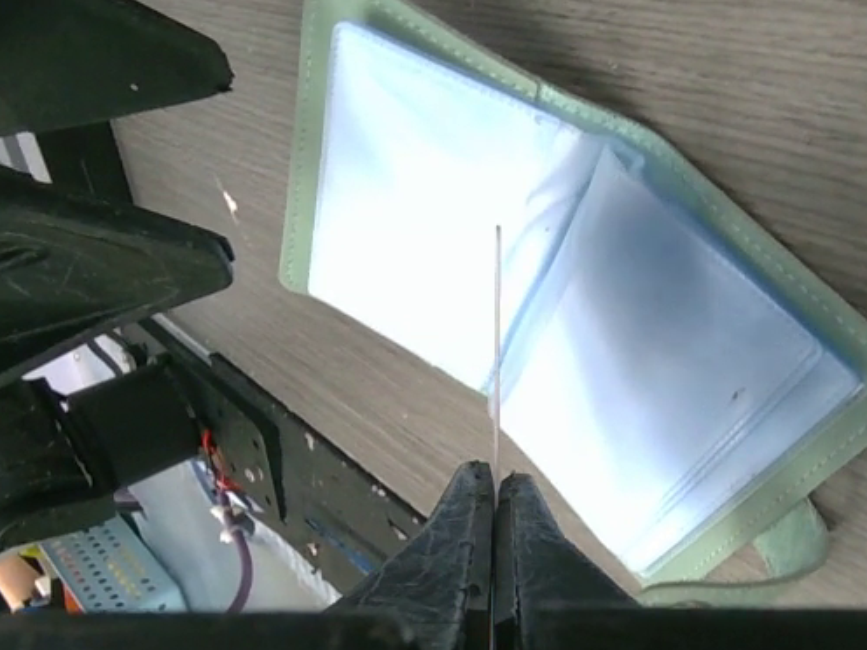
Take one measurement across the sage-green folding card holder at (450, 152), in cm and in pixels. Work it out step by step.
Real size ≈ 16.0 cm
Edges: (301, 61), (814, 510)
Apparent size = √((814 − 301)² + (510 − 61)²) = 682 px
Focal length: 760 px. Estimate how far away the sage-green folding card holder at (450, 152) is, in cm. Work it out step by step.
Depth = focal length × real size / apparent size = 760 × 16.0 / 682 = 17.8 cm
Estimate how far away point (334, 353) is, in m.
0.316
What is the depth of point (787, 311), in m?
0.148
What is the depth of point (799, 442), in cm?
16.0
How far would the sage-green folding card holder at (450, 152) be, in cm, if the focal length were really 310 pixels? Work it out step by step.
Depth = focal length × real size / apparent size = 310 × 16.0 / 682 = 7.3 cm
